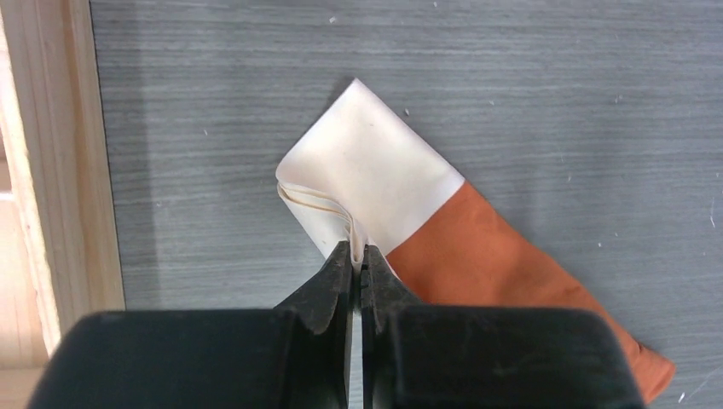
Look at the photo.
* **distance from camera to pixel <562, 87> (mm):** 189
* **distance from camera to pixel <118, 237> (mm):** 180
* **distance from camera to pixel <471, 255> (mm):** 202
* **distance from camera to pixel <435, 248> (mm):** 199
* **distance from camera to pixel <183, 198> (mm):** 179
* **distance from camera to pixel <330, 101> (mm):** 175
